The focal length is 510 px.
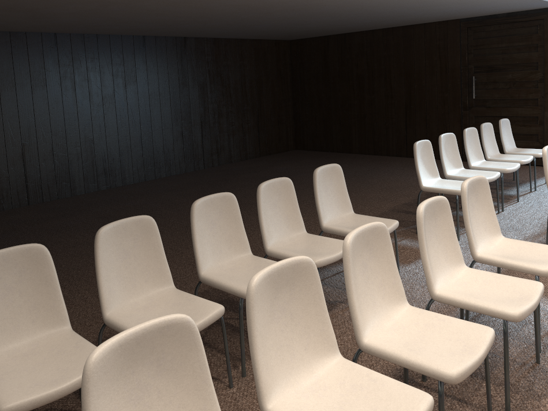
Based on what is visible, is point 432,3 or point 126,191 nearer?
point 432,3

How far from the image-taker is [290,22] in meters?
7.42

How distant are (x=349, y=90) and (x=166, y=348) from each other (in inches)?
358

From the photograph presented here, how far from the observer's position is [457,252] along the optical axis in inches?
115

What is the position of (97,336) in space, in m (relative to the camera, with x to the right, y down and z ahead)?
(-1.14, 0.84, 3.44)

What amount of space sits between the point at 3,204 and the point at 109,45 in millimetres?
2853

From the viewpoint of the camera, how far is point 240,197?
707cm

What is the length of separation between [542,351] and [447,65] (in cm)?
665

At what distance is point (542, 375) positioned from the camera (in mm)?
2752

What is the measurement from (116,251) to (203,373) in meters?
1.24

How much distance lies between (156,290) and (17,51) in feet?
18.5

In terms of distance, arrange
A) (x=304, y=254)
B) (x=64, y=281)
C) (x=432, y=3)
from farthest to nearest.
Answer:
1. (x=432, y=3)
2. (x=64, y=281)
3. (x=304, y=254)

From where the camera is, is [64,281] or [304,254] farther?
[64,281]

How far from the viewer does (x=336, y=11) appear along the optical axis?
21.3 feet

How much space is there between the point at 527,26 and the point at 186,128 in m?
5.95

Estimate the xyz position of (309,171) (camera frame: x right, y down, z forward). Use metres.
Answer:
(0.60, -0.58, 8.69)

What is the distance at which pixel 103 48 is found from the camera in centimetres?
775

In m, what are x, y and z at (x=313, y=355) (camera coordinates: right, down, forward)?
(0.16, 0.58, 2.07)

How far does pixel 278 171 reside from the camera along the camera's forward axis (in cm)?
890

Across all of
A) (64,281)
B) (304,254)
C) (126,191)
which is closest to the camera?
(304,254)

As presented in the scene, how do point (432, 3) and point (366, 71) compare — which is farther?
point (366, 71)

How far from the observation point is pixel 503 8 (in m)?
7.18

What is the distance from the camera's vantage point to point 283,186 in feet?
11.9
